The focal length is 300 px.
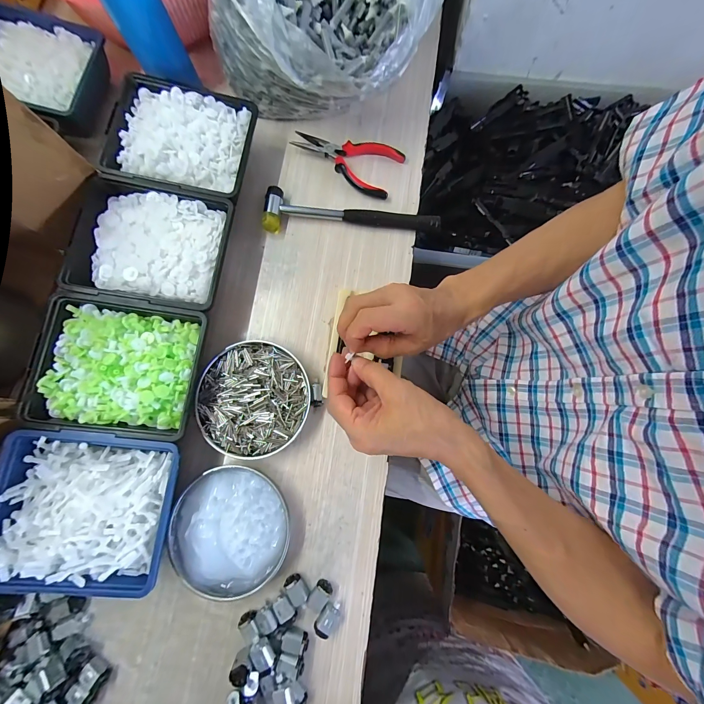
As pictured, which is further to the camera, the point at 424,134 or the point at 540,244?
the point at 424,134

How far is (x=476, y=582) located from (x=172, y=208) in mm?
918

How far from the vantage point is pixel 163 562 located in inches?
13.59

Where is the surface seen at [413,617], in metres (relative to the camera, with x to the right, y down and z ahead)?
(0.121, 0.525, 0.602)

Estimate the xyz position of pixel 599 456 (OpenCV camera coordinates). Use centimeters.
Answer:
(21.1, 8.9, 25.9)

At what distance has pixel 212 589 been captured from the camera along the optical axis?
0.330 metres

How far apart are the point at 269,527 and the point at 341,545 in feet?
0.275

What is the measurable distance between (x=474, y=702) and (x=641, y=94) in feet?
3.060

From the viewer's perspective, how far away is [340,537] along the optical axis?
1.140ft

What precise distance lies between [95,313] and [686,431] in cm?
52.9

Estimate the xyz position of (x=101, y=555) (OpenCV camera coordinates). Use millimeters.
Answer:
(-246, 200, 298)

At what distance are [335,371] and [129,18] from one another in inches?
19.25

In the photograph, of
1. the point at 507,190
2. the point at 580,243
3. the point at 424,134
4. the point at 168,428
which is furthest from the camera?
the point at 507,190

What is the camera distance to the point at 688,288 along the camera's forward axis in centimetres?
19.0

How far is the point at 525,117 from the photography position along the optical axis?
0.520 m

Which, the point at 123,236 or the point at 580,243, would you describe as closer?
the point at 580,243

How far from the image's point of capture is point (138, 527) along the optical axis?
12.05 inches

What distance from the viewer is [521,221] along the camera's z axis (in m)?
0.500

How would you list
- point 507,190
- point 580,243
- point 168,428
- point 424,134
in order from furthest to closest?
point 507,190 → point 424,134 → point 168,428 → point 580,243

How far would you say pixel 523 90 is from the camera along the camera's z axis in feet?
1.776

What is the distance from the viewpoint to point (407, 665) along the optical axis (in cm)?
43.6

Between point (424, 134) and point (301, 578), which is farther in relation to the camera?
point (424, 134)

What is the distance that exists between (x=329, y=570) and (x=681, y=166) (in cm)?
48.2
